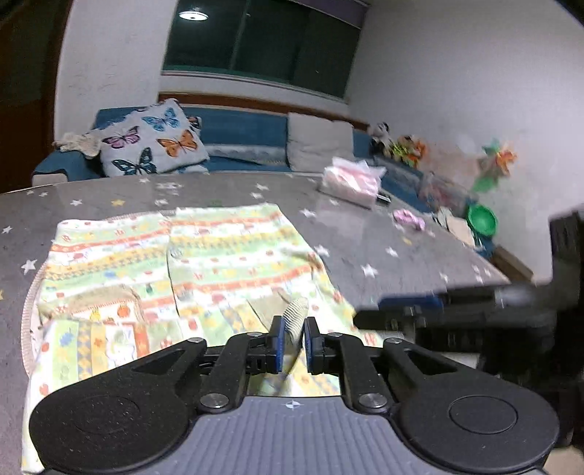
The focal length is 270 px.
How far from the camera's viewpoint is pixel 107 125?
1148 mm

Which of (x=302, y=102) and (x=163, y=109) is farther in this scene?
(x=302, y=102)

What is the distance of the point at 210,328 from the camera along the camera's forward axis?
20.8cm

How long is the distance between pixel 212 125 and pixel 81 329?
5.833 ft

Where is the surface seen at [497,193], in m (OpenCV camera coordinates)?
(1.475, -0.459, 1.529)

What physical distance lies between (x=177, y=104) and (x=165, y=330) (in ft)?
5.467

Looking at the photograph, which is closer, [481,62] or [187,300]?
[187,300]

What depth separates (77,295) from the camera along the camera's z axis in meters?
0.200

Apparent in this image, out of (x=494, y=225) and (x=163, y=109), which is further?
(x=494, y=225)

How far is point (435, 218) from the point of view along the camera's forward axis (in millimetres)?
1574

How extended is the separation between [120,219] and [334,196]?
0.422 meters

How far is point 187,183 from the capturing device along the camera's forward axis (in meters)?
0.475

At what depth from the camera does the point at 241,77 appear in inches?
80.85

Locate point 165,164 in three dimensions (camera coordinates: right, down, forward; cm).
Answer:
(-68.2, -49.2, 126.7)

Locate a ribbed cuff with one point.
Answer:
(296, 317)

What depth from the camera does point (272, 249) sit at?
34.1 centimetres

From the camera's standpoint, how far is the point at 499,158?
56.46 inches

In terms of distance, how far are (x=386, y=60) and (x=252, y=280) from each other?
296.2 centimetres
